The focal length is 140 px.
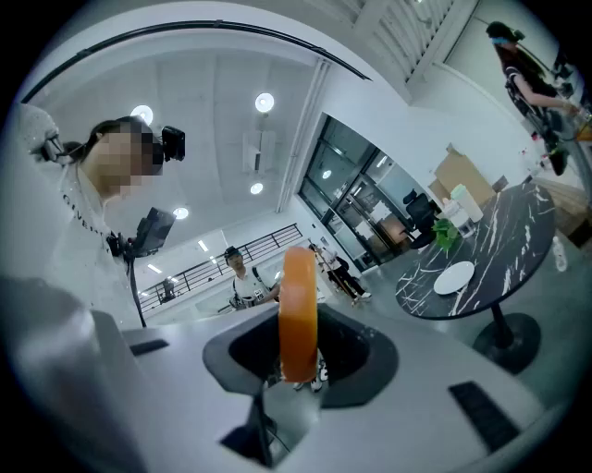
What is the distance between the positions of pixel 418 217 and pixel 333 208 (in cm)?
300.6

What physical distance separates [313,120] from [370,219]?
355.8 centimetres

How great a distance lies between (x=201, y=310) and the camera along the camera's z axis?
3.797 meters

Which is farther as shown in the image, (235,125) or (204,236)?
(204,236)

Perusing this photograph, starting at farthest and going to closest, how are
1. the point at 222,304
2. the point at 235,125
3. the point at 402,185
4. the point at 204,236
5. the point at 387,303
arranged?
the point at 204,236 > the point at 222,304 > the point at 235,125 > the point at 402,185 > the point at 387,303

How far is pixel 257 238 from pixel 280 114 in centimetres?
467.7

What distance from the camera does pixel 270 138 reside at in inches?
153.26

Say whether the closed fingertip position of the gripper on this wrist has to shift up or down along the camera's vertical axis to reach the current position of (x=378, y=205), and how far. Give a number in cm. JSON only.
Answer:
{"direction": "up", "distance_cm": 88.4}

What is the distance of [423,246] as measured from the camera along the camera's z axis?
68.10 inches

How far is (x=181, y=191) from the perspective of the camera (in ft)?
12.476

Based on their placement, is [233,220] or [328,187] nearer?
[328,187]

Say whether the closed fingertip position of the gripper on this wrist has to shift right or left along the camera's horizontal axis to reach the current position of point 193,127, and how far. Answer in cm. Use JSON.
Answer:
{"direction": "left", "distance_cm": 291.6}

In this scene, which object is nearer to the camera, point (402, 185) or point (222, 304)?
point (402, 185)

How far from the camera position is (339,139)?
12.352 ft

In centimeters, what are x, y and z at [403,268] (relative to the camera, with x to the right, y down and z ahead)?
(216.7, 69.9, 250.7)

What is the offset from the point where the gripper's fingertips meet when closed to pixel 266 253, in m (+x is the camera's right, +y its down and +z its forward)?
(-1.284, 0.668, 5.219)

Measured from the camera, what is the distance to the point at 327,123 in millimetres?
3744

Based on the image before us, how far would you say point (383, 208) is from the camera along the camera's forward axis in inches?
138.71

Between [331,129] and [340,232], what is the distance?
3575 mm

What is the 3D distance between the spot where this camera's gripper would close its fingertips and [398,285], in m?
0.795

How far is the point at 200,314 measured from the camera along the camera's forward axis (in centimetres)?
372.0

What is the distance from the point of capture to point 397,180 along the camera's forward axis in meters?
2.942

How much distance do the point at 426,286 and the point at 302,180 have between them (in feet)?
18.833

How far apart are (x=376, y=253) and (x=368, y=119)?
12.473 ft

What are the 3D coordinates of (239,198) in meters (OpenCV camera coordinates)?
(-2.493, -1.511, 5.365)

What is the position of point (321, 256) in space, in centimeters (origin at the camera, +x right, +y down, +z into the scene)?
(46.2, 46.4, 299.8)

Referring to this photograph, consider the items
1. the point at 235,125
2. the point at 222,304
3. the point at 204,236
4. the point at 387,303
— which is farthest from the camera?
the point at 204,236
